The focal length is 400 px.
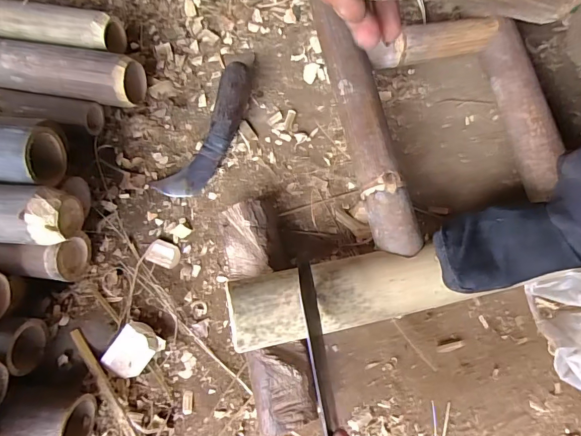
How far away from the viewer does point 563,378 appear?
478mm

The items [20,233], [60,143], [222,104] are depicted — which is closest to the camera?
[20,233]

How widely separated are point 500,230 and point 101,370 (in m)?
0.503

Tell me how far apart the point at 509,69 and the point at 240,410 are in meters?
0.565

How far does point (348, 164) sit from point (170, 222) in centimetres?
26.8

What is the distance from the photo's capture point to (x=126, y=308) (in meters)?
0.526

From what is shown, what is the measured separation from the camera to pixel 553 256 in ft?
1.323

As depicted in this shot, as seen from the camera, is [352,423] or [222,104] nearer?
[352,423]

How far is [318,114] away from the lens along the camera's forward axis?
60.6cm

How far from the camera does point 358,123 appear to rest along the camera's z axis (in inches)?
19.51

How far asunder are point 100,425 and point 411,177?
0.523 meters

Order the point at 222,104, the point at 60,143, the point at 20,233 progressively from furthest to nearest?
the point at 222,104, the point at 60,143, the point at 20,233

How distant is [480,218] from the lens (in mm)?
449

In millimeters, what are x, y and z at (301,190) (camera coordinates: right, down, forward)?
(15, -40, 572)

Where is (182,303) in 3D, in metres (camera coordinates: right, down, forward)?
(-0.144, 0.114, 0.533)

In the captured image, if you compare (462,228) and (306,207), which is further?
(306,207)

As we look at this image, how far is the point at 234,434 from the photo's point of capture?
0.484 metres

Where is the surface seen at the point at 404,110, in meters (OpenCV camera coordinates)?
(0.172, -0.162, 0.602)

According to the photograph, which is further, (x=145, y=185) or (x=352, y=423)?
(x=145, y=185)

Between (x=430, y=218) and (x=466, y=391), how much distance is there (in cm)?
22.8

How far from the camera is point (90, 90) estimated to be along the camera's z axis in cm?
56.8

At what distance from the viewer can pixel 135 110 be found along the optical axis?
2.051ft

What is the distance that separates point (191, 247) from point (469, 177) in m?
0.405
